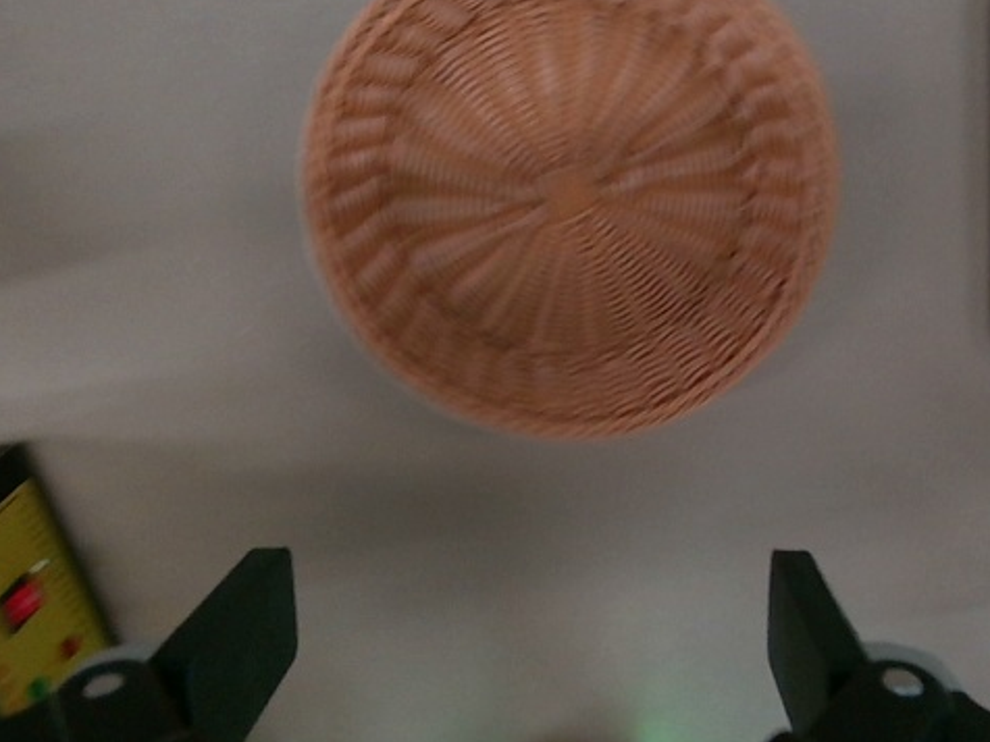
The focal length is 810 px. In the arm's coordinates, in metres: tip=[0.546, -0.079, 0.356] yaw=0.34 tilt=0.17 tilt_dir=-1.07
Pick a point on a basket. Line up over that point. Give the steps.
Basket: at (572, 167)
Where the gripper would land: (558, 206)
Error right in the picture ~ 0.009 m
Error up in the picture ~ 0.023 m
Picture right, in the arm's axes = (cos(yaw), sin(yaw)) = (cos(0.34), sin(0.34)) = (0.943, 0.333)
Picture up, in the arm's axes = (-sin(yaw), cos(yaw)) = (-0.333, 0.943)
Move = error right * picture right + error up * picture up = 0.009 * (0.943, 0.333) + 0.023 * (-0.333, 0.943) = (0.001, 0.025) m
Target = tip + move = (0.546, -0.079) + (0.001, 0.025) = (0.547, -0.054) m
Length of the move = sqrt(0.001**2 + 0.025**2) = 0.025 m
Lined up already (within 0.02 m)? 0.025 >= 0.02, so no
